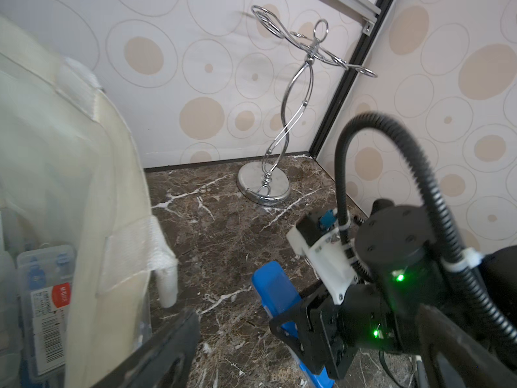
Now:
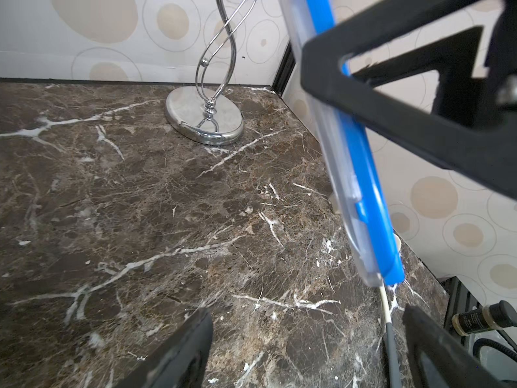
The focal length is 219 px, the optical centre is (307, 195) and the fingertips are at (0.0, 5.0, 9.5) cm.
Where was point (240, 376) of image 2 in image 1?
out of view
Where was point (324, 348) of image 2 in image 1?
[362, 376]
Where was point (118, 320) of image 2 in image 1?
[218, 335]
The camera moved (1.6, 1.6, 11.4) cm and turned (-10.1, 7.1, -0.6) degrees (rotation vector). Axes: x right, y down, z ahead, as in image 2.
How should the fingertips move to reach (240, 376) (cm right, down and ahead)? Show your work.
Match in image 1: out of view, so can't triangulate
Estimated depth ≈ 24.4 cm
Right of the camera ≈ -7.4 cm
Down from the camera ≈ 18.9 cm
Offset = (right, down, depth) - fingertips = (-7.4, 18.9, 24.4) - (0.0, 5.0, 9.5) = (-7.4, 13.9, 14.9) cm
Between the fingers? no
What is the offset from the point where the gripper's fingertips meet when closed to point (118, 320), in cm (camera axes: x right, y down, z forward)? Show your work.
Match in image 1: (218, 335)
Lens distortion: small
Without the rotation = (218, 335) rotated by (10.1, -7.1, 0.6) degrees = (193, 291)
Shift in x = 193 - 118 = 75 px
Pixels from centre = 193 - 307 = -114 px
Depth = (focal length × move right - pixels from centre × move ahead) / shift = (219 × 1.6 - (-114) × 11.4) / 75 = (350.4 - (-1299.6)) / 75 = 1650 / 75 = 22.0 cm
Right of the camera ≈ -19.0 cm
Down from the camera ≈ 11.8 cm
Offset = (right, down, depth) - fingertips = (-19.0, 11.8, 22.0) - (0.0, 5.0, 9.5) = (-19.0, 6.8, 12.5) cm
Between the fingers? no
